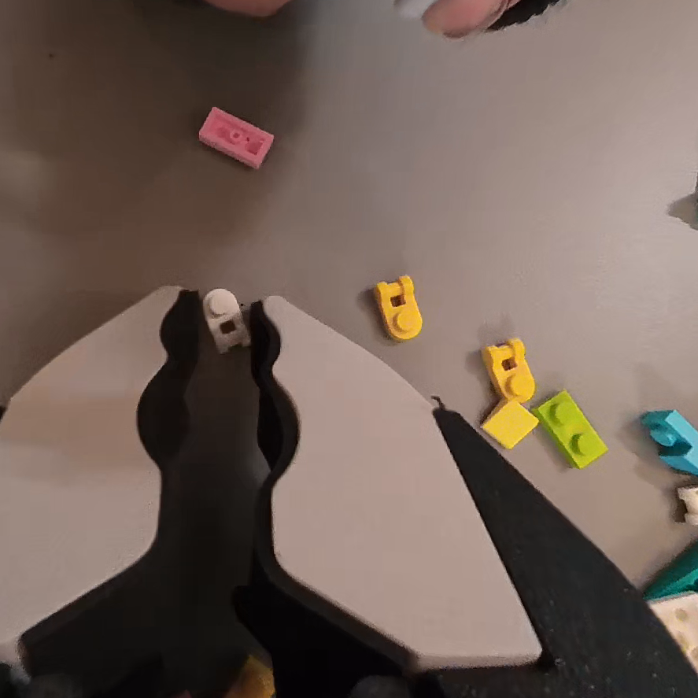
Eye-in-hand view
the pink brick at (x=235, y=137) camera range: 6 in
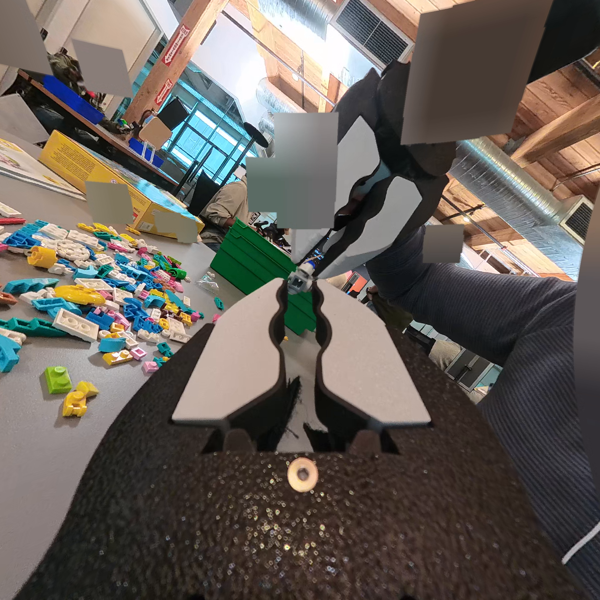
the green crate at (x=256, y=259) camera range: 22 in
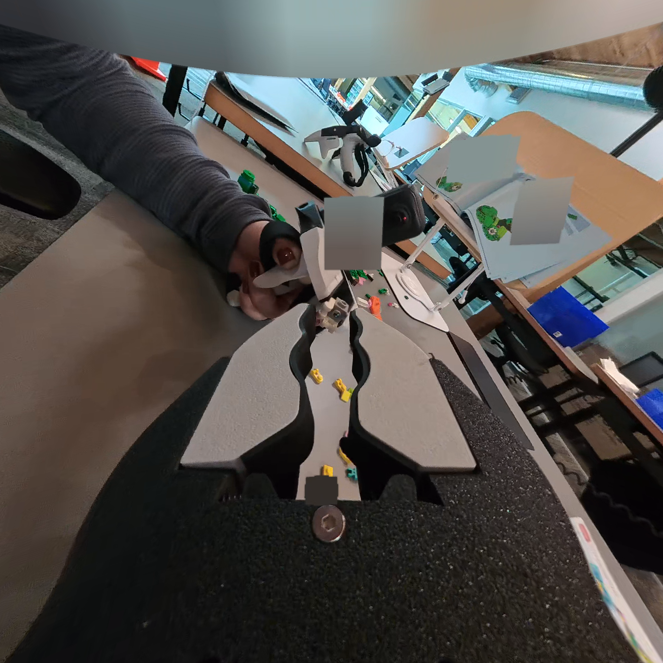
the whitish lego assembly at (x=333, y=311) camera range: 6 in
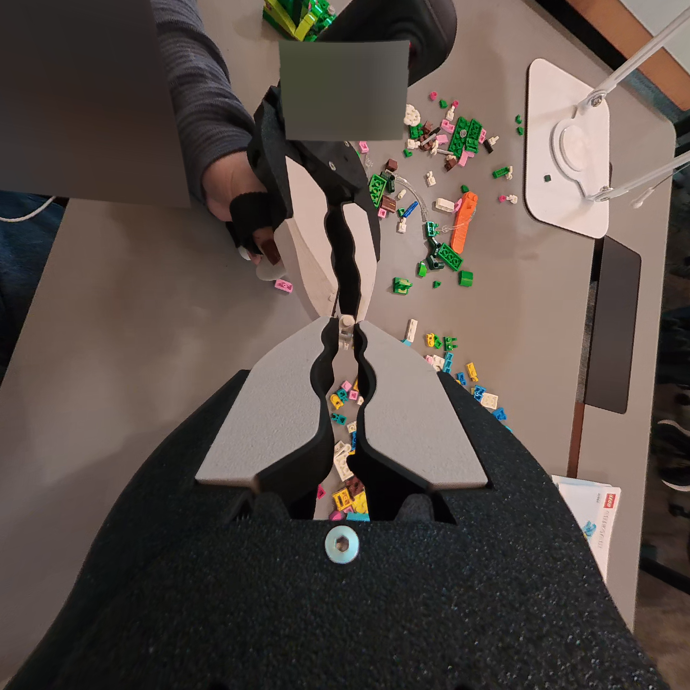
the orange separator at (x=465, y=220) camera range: 13 in
